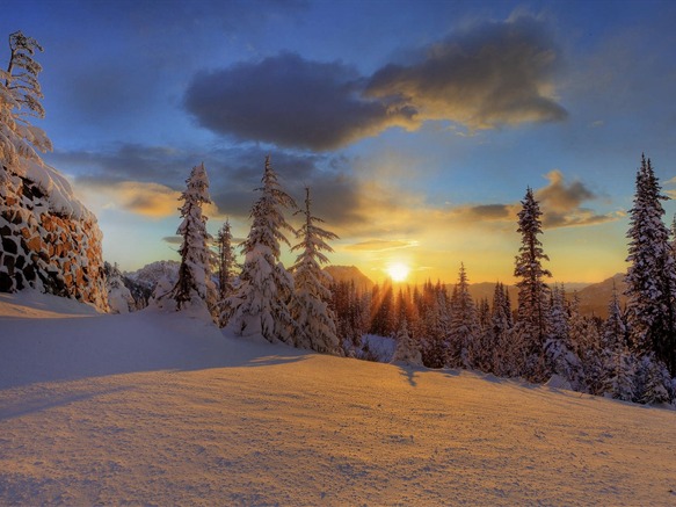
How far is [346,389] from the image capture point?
22.8ft

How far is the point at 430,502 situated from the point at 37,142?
16.8 meters

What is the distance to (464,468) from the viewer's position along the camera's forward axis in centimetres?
335

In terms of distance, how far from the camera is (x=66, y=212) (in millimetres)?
13615

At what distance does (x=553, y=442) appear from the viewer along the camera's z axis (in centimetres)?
431

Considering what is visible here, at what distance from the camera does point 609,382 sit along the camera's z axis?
25.7 m

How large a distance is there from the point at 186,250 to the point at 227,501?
42.3 feet

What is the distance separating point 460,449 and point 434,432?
0.62m

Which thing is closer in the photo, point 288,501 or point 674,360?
point 288,501

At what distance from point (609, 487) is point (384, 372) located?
768 centimetres

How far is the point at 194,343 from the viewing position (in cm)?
1066

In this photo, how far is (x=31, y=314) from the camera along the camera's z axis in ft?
30.1

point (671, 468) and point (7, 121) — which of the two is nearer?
point (671, 468)

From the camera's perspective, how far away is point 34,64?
50.1 feet

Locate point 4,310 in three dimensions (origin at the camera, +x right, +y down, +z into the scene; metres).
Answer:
(-7.74, 1.32, 8.75)

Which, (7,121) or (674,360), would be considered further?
(674,360)

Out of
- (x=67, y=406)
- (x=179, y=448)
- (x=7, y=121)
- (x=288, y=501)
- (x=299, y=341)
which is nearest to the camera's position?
(x=288, y=501)

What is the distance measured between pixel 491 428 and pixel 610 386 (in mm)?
29634

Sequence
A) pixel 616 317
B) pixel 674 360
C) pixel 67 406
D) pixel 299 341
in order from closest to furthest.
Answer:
pixel 67 406, pixel 299 341, pixel 674 360, pixel 616 317

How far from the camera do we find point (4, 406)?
4151mm

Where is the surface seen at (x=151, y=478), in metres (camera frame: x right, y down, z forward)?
(-1.42, 1.71, 2.84)

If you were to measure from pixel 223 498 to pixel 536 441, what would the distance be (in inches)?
144

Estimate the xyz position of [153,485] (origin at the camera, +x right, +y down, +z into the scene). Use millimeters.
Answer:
(-1357, 1709, 2743)
